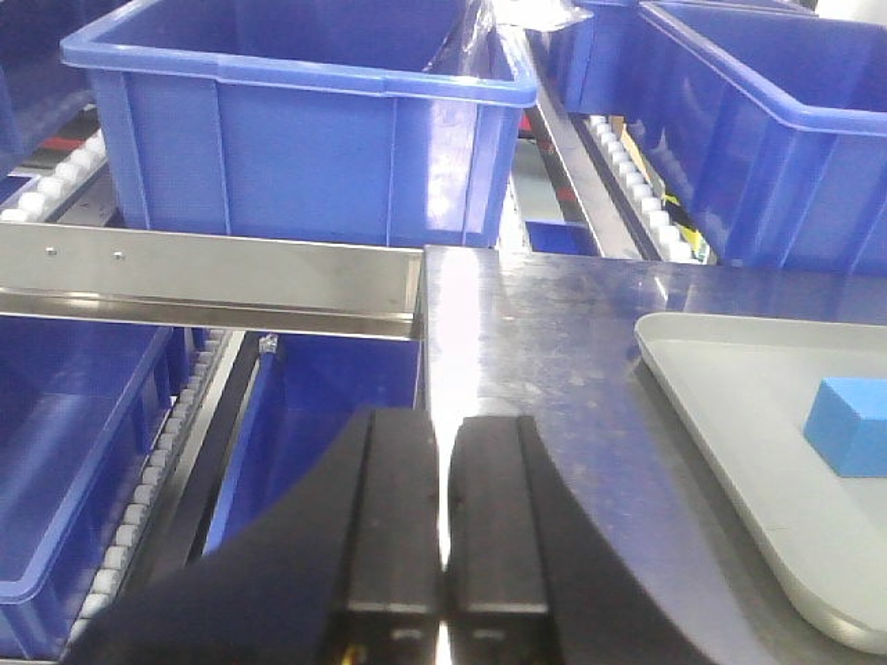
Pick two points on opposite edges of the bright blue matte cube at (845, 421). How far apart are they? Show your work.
True span ≈ 4.6 cm
Edges: (845, 378), (845, 475)
Apparent span = 475 - 378 = 97 px
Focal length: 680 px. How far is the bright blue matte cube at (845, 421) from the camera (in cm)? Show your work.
Distance = focal length · true span / apparent span = 680 · 4.6 / 97 = 32.2 cm
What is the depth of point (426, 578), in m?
0.08
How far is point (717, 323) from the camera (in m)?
0.45
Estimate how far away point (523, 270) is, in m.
0.54
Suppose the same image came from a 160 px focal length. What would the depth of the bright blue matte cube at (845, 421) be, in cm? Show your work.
Distance = focal length · true span / apparent span = 160 · 4.6 / 97 = 7.6 cm
